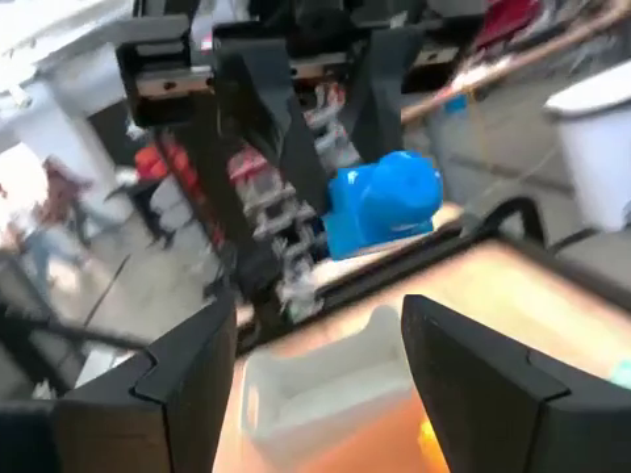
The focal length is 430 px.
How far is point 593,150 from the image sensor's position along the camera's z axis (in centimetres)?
183.4

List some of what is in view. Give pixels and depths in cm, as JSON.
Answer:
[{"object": "blue brick", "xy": [383, 201], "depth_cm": 15.7}]

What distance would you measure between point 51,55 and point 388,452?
488.6 cm

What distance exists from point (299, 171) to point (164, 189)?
2634 millimetres

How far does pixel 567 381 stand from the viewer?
2.56 inches

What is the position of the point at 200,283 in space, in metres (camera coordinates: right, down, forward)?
(-0.870, 0.351, 3.121)

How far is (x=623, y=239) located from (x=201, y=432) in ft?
7.418

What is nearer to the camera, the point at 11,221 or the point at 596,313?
the point at 596,313

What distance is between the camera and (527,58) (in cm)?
217.5

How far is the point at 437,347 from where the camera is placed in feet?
0.289

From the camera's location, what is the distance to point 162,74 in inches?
7.59

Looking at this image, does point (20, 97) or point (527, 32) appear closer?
point (527, 32)

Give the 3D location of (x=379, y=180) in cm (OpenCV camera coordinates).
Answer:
(2.3, -2.0, 15.8)

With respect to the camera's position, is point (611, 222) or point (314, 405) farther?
point (611, 222)

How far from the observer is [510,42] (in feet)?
7.641

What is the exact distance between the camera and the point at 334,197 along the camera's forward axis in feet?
0.598

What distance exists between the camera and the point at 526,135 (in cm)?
326.4

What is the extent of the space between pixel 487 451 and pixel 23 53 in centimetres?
508.3
